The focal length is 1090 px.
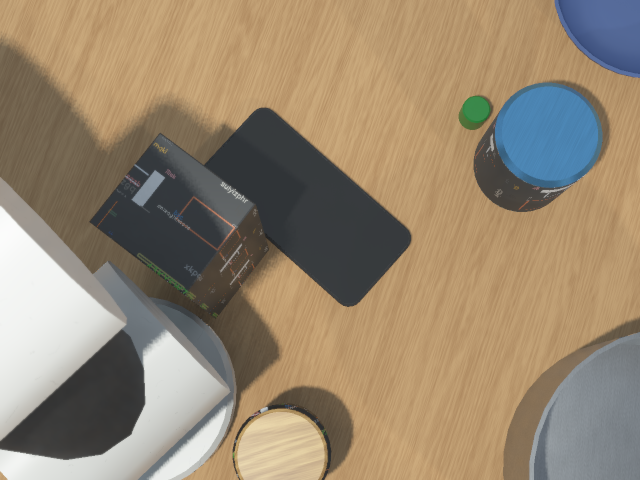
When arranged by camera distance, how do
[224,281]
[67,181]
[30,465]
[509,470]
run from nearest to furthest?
[30,465]
[224,281]
[509,470]
[67,181]

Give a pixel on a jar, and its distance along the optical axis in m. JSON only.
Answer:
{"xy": [282, 445], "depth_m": 0.704}

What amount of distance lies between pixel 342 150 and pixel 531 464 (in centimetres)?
28.7

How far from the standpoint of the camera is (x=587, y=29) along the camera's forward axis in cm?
86.5

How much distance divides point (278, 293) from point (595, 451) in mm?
267

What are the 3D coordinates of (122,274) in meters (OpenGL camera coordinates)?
(-0.119, -0.021, -0.660)

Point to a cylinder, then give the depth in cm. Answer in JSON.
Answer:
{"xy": [474, 112], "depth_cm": 83.6}

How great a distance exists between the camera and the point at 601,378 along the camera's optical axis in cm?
83.0

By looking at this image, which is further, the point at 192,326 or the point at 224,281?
the point at 192,326

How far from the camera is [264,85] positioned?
0.864m

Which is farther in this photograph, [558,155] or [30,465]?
[558,155]

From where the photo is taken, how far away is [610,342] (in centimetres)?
73.0

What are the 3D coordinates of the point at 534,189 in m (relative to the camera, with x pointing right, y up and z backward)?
(0.149, 0.035, -0.758)

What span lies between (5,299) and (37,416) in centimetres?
10.6

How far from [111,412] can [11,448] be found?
0.200 feet

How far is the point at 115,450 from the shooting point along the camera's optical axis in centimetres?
60.5

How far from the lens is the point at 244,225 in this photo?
658 mm

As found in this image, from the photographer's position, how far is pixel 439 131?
860 mm

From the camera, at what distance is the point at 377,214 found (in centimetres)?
84.2
